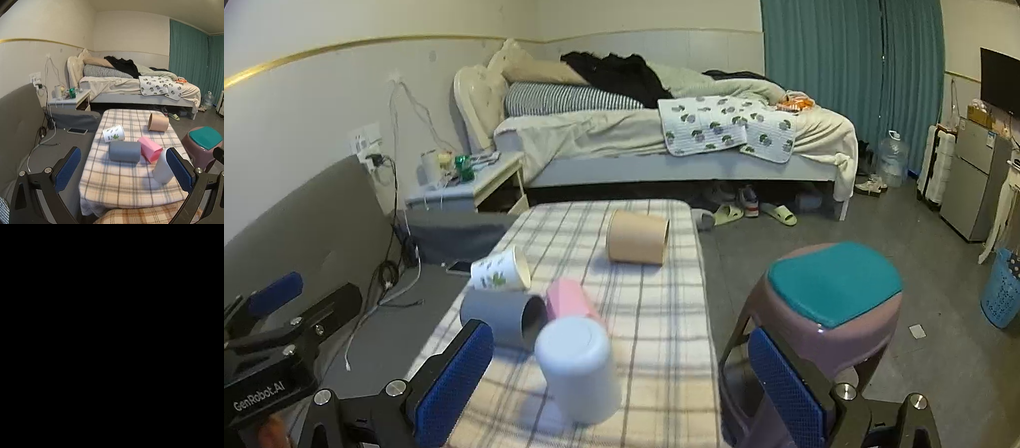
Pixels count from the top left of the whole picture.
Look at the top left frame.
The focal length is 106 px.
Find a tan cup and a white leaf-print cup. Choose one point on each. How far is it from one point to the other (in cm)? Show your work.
Tan cup: pixel (158, 122), depth: about 46.5 cm
White leaf-print cup: pixel (113, 133), depth: about 40.3 cm
Gap in the image plane: about 19.9 cm
Depth gap = 46.5 - 40.3 = 6.2 cm
Straight-line distance = sqrt(gap in the image plane^2 + depth gap^2) = sqrt(19.9^2 + 6.2^2) = 20.8 cm
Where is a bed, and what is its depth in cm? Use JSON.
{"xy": [135, 86], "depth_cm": 142.3}
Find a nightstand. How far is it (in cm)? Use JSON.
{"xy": [70, 101], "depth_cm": 95.5}
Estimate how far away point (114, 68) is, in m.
1.515
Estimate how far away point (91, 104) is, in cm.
164.1
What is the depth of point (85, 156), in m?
0.590
